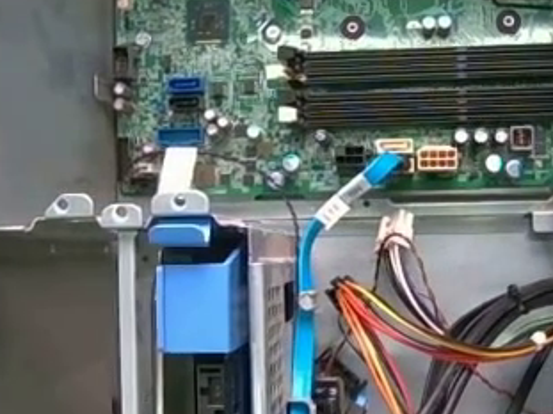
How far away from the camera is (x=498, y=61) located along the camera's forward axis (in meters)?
0.332

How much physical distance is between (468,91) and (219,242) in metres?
0.172

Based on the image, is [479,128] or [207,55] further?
[207,55]

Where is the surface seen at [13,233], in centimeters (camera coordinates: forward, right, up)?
(22.5, -8.1, -0.9)

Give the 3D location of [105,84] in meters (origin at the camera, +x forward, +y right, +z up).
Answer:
(0.361, -0.084, 0.060)

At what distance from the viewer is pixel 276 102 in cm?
35.5

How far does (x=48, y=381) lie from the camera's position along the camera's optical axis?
0.293 meters

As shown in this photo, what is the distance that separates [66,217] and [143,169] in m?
0.142

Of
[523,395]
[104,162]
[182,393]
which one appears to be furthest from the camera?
[104,162]

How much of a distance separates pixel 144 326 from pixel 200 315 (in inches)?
0.90

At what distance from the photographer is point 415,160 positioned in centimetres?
33.8

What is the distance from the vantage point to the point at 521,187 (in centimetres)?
33.4

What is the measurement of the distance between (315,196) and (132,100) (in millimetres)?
104

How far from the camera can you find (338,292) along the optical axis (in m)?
0.313

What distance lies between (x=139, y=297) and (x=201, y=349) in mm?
27

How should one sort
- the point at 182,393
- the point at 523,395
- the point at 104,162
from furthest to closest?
1. the point at 104,162
2. the point at 523,395
3. the point at 182,393

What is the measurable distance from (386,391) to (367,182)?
3.42 inches

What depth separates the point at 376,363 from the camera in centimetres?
28.2

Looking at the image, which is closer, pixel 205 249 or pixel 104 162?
pixel 205 249

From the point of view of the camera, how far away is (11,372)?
0.266 meters

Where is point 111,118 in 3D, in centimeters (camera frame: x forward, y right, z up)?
(37.0, -8.3, 4.5)

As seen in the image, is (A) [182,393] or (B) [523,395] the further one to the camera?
(B) [523,395]

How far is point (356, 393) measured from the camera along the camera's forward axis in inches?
13.55
